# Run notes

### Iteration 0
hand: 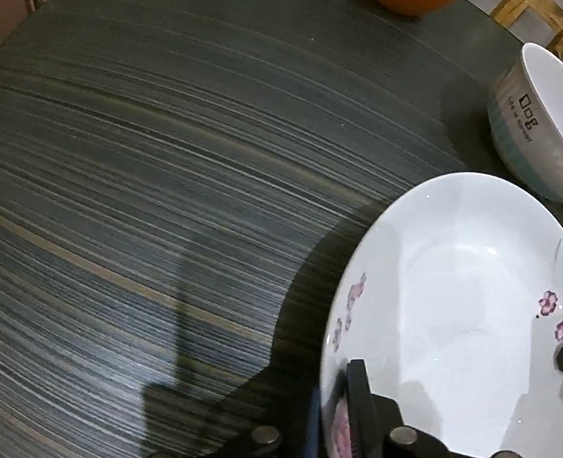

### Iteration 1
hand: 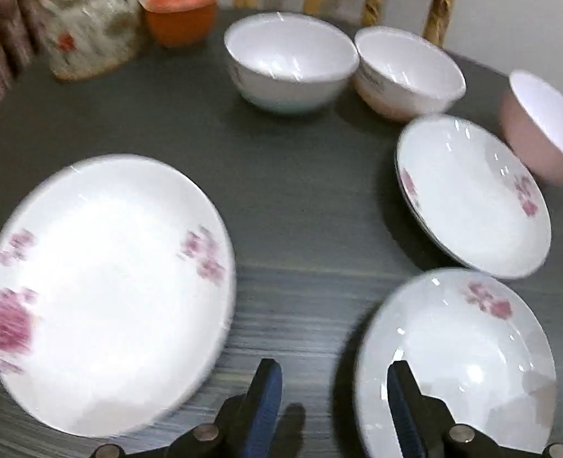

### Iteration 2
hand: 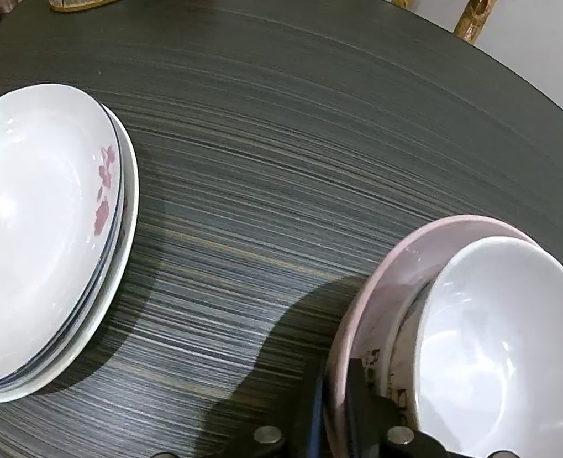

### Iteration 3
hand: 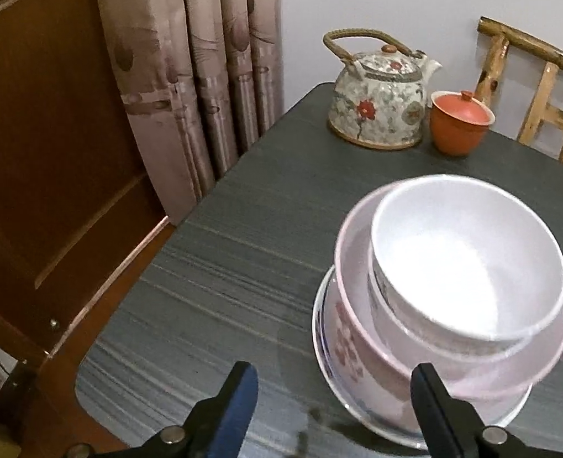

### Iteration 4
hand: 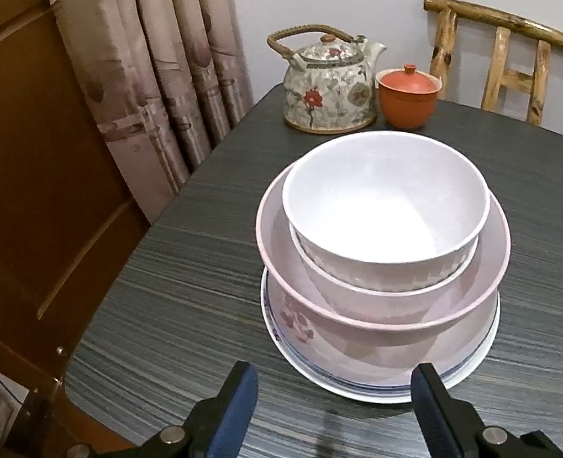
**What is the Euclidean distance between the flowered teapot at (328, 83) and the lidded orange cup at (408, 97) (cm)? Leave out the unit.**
10.1

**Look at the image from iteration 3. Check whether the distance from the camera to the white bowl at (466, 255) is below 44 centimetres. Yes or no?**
Yes.

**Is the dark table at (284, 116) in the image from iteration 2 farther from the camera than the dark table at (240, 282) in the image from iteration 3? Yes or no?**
No.

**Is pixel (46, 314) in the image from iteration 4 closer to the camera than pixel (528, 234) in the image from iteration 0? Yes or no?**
No.

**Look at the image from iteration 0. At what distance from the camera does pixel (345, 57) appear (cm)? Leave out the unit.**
18.7

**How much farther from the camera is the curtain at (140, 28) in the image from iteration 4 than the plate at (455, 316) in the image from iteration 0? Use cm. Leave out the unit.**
44.9

